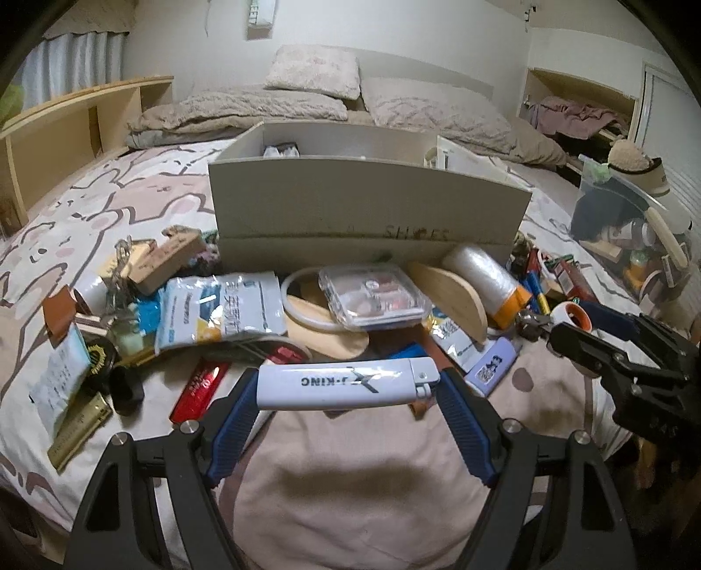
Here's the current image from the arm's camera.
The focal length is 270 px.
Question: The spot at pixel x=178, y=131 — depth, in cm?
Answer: 65.2

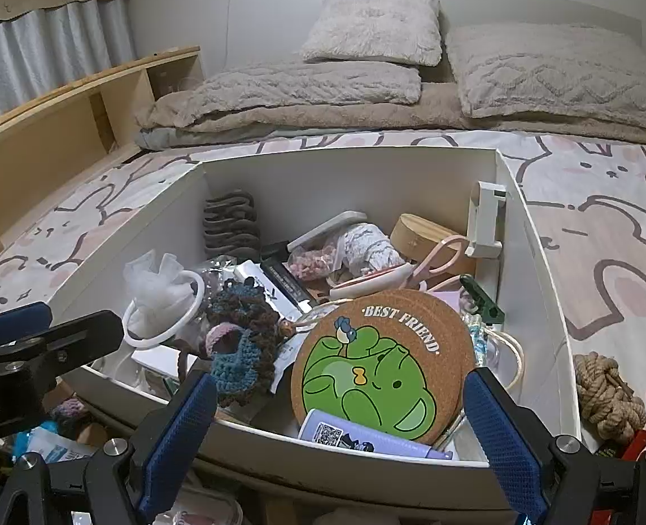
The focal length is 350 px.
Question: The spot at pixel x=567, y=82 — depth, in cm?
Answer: 59.7

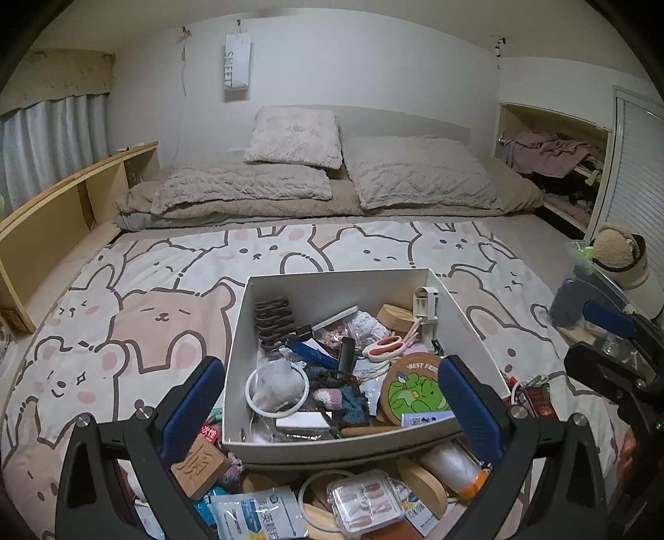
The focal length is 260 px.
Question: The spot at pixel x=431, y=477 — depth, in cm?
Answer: 21.0

